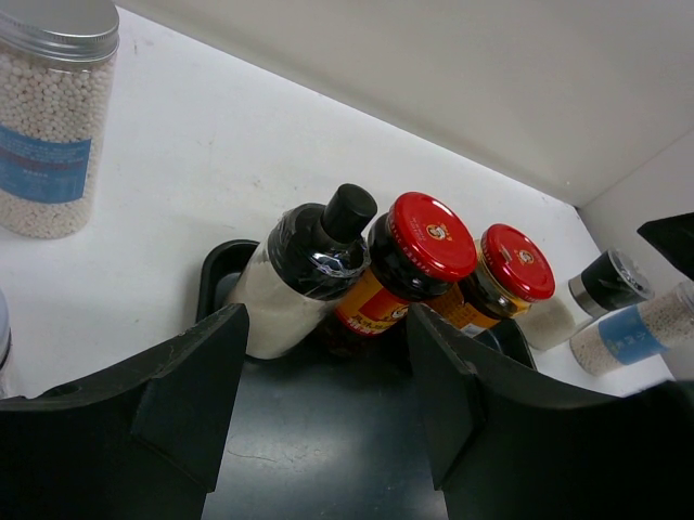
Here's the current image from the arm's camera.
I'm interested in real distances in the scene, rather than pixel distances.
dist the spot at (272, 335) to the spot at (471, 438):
22 cm
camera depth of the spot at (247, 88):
49 cm
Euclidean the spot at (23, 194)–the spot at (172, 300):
11 cm
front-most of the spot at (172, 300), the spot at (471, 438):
the spot at (471, 438)
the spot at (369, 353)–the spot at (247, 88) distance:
34 cm
